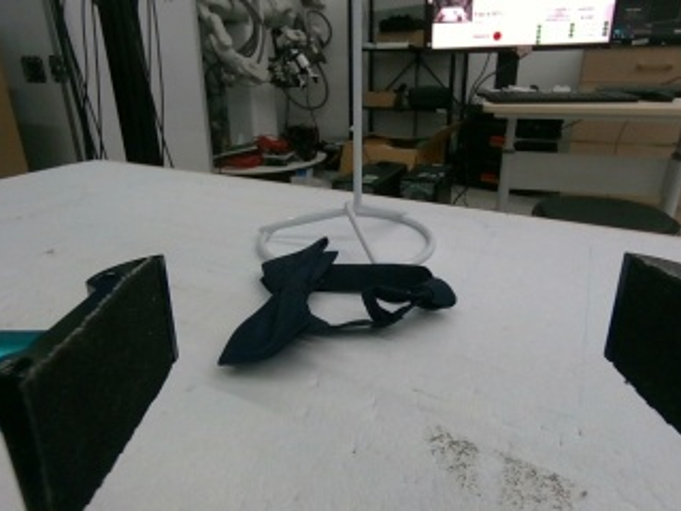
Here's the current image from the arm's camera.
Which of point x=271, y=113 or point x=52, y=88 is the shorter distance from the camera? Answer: Point x=52, y=88.
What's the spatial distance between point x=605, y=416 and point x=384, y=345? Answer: 0.10 metres.
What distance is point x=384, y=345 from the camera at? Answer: 0.23 metres.
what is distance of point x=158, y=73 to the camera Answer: 2.20 metres.
